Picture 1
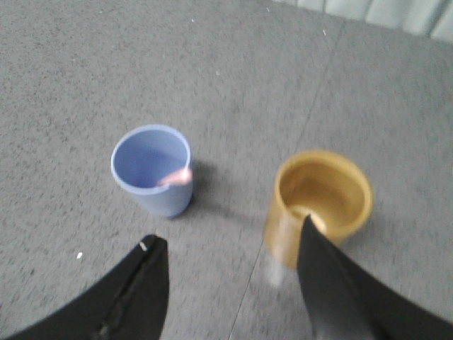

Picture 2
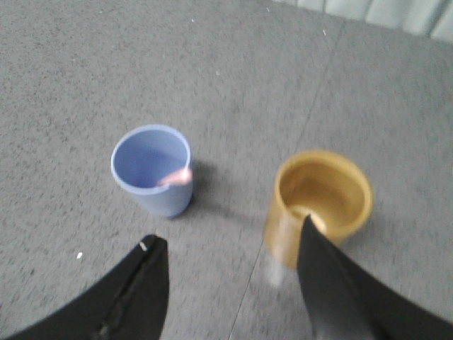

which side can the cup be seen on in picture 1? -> right
